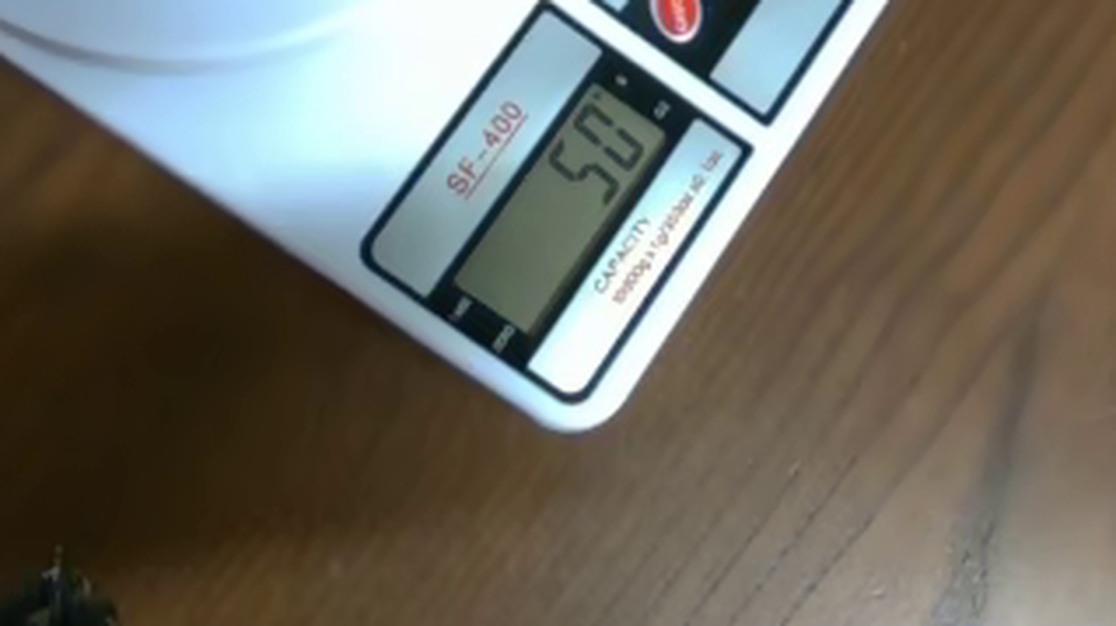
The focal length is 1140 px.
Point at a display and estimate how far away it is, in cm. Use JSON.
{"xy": [585, 176], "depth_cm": 23.7}
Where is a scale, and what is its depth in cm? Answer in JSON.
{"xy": [477, 54], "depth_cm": 23.6}
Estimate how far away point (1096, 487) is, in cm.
25.1
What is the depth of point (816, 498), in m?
0.245
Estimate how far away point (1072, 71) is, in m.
0.270
